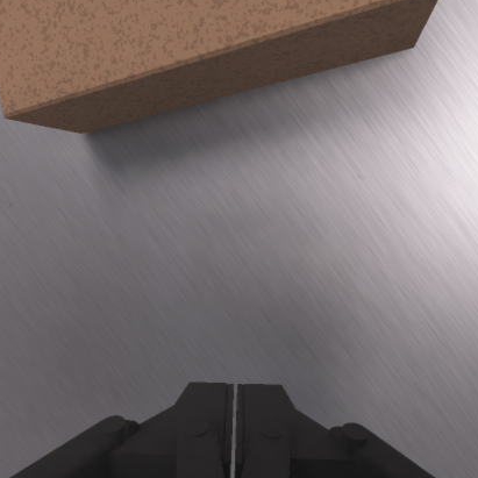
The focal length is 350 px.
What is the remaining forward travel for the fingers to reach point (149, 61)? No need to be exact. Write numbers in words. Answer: Twenty-one millimetres
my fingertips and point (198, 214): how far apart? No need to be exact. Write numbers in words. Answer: Sixty-eight millimetres
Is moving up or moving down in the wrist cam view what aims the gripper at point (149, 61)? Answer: Up
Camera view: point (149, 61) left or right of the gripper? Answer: Left
